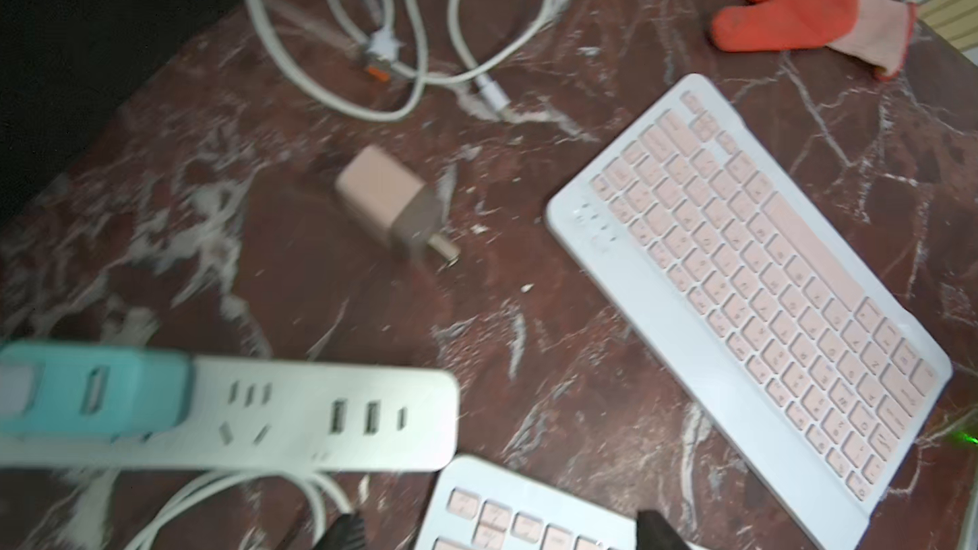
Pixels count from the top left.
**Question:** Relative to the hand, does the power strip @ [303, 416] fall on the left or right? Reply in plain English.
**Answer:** The lateral correction needed for the power strip @ [303, 416] is to the left.

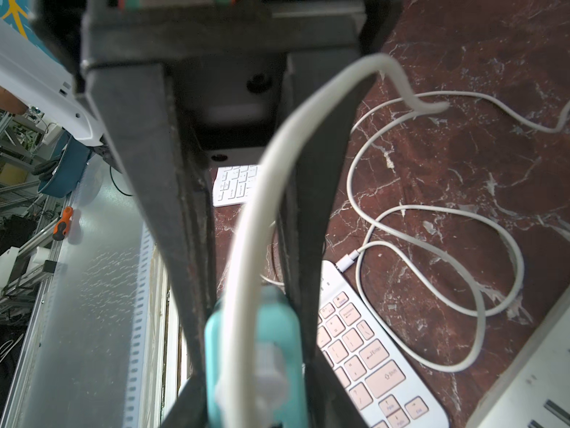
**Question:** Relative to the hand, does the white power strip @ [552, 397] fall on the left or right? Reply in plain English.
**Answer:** The lateral correction needed for the white power strip @ [552, 397] is to the right.

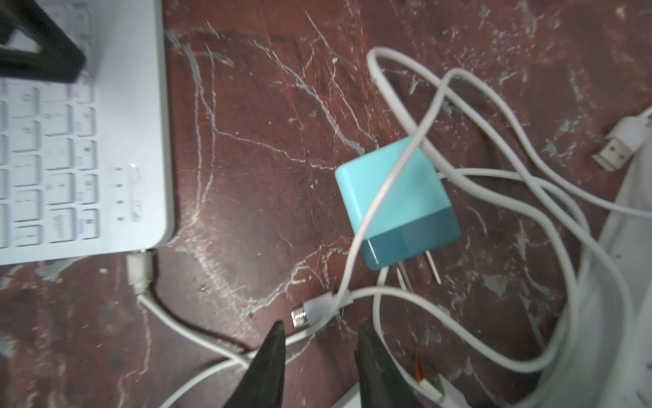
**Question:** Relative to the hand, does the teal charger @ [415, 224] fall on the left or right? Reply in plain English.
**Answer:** The lateral correction needed for the teal charger @ [415, 224] is to the right.

